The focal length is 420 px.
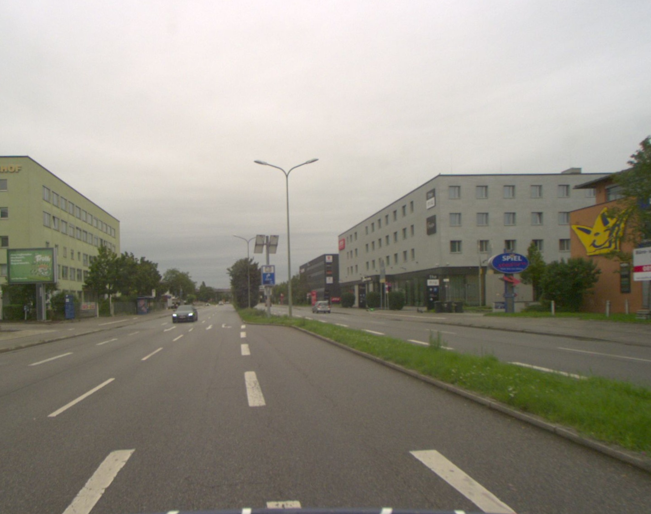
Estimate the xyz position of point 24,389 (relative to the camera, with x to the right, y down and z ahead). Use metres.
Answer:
(-6.36, 2.75, 7.50)

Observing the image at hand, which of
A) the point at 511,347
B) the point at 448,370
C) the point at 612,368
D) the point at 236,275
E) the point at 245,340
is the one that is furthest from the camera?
the point at 236,275

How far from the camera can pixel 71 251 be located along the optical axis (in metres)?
55.2

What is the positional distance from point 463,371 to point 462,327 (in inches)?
722

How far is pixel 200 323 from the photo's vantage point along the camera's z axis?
31092mm

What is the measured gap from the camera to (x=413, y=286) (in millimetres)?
58106

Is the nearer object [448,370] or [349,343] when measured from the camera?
[448,370]

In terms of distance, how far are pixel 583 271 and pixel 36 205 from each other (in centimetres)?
5398

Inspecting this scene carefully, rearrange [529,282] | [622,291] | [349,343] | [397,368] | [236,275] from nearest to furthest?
1. [397,368]
2. [349,343]
3. [622,291]
4. [529,282]
5. [236,275]

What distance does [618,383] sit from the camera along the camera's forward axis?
897 centimetres

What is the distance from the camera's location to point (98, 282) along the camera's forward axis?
45309mm

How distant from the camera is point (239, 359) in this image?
11383mm

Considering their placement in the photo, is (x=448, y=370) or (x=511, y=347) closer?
(x=448, y=370)

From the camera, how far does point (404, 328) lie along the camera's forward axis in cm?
2435

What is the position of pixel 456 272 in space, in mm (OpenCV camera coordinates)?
(14192, 1974, 51127)

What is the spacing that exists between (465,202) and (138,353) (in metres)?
45.3

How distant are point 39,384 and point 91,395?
2138mm

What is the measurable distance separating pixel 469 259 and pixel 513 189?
9.69 meters

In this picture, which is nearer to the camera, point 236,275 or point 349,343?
point 349,343

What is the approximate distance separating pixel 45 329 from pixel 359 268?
61.7 meters

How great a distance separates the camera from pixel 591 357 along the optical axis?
42.8ft

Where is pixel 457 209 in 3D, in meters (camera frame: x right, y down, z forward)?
(14.18, -5.13, 51.85)

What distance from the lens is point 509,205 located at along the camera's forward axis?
174 ft
